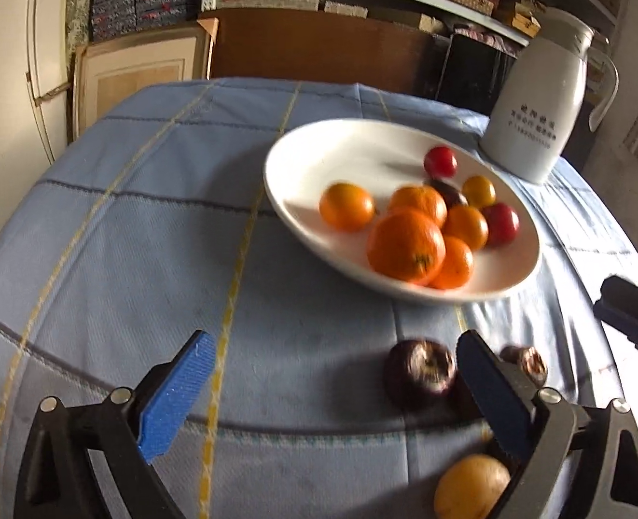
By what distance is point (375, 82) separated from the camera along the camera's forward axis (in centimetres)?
97.8

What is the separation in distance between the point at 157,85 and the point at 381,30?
84.0cm

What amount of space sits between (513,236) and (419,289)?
0.444ft

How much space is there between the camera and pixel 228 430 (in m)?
0.131

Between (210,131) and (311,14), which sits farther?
(311,14)

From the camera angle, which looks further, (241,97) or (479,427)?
(241,97)

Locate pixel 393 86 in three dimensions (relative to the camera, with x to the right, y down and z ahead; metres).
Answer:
(0.280, -0.670, 0.987)

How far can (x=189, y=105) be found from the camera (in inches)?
15.06

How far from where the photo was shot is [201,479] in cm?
11.0

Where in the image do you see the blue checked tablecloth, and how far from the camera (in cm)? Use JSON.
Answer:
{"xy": [145, 247], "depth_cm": 20.0}

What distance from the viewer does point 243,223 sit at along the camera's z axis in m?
0.230

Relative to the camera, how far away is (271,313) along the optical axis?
18.2 cm

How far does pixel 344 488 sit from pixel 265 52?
1.180 meters

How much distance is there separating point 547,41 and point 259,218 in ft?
1.575

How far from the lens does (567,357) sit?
17.4 centimetres

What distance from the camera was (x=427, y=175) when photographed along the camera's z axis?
310 millimetres

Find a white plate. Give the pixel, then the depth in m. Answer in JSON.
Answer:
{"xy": [319, 150], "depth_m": 0.290}

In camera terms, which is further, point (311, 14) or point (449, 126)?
point (311, 14)

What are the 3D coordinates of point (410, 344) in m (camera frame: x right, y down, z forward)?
(0.051, 0.048, 0.156)

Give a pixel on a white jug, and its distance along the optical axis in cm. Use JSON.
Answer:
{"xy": [539, 102], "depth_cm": 29.9}
